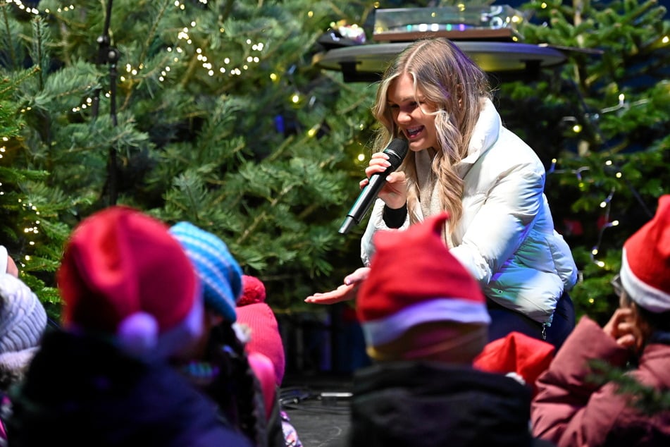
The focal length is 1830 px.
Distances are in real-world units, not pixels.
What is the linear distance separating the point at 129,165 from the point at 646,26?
9.20ft

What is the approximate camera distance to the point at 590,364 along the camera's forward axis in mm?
2703

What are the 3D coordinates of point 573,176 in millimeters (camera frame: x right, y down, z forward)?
(1150, -226, 8845)

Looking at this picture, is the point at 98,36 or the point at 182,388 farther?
the point at 98,36

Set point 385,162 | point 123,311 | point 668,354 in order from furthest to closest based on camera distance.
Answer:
1. point 385,162
2. point 668,354
3. point 123,311

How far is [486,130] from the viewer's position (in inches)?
175

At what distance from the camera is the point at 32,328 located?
133 inches

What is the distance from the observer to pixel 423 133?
14.9 feet

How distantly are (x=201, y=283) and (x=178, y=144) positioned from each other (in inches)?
206

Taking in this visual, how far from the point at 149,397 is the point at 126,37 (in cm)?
569

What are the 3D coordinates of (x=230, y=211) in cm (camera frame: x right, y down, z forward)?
(-45, -5, 782)

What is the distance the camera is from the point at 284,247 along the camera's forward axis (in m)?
8.01

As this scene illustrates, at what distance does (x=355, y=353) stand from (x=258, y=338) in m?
5.36

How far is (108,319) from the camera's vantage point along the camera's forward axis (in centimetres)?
229

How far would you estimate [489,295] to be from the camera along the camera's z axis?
4.33 m

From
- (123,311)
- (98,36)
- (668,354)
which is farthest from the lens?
(98,36)

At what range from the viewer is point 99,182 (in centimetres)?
749

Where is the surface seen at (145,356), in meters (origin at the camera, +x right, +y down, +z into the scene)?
(-0.24, 0.17, 2.32)

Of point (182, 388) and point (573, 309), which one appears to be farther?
point (573, 309)

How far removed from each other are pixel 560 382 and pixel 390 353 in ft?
1.81

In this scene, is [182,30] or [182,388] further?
[182,30]

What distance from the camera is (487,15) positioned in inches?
301

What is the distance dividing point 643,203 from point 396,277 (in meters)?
6.13
